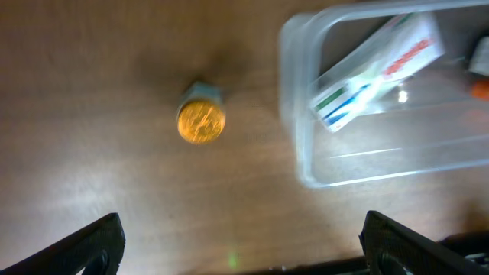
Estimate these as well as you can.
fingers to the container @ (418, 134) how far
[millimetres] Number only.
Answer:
318
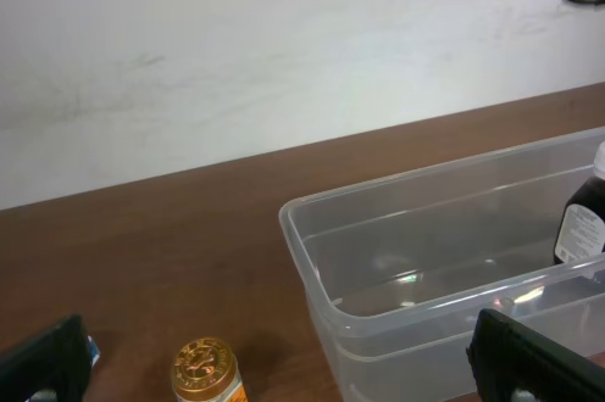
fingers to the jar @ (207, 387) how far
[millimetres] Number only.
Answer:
159
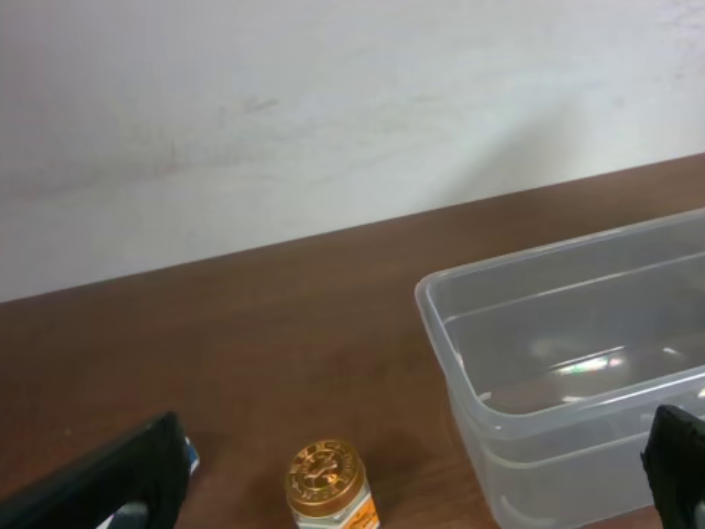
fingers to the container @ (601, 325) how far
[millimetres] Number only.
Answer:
279
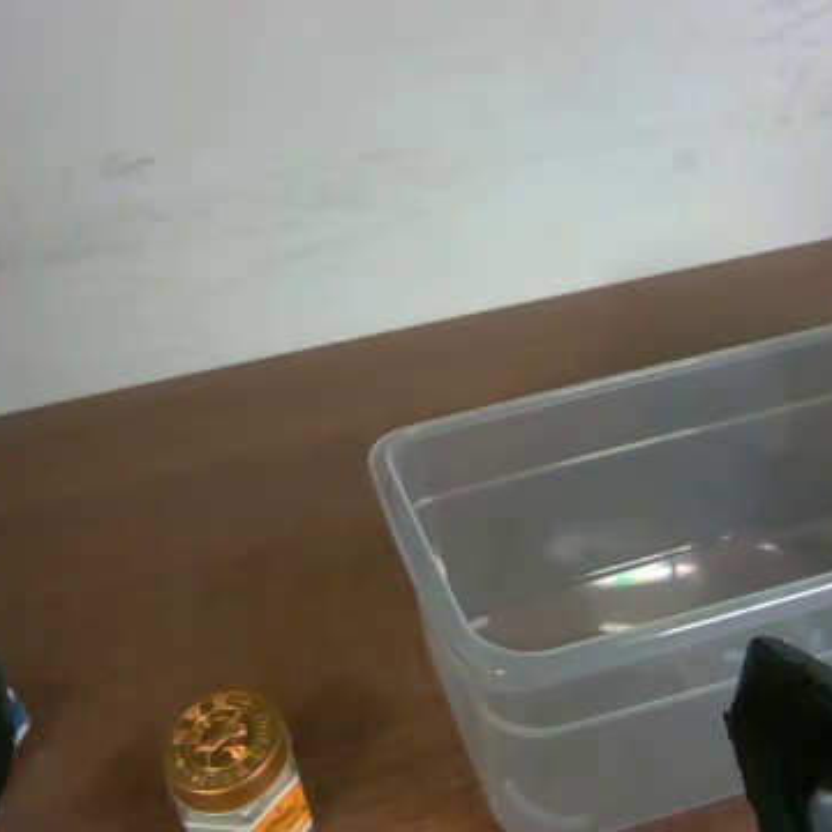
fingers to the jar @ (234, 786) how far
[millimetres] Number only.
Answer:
159
